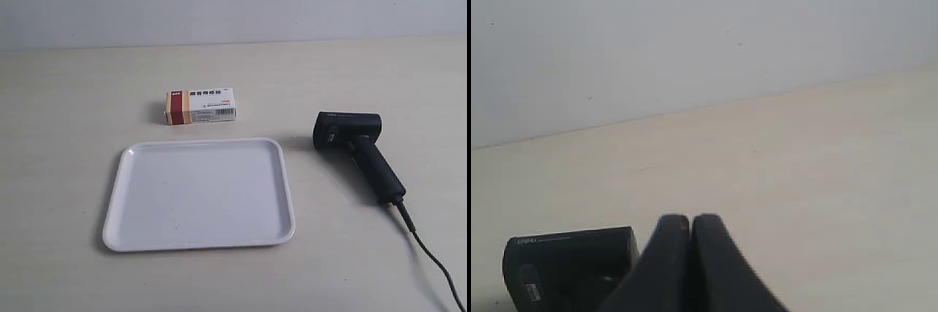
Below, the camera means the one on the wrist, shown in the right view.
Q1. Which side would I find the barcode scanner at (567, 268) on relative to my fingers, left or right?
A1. left

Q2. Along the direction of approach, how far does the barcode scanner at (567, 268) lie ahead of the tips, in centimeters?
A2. 21.1 cm

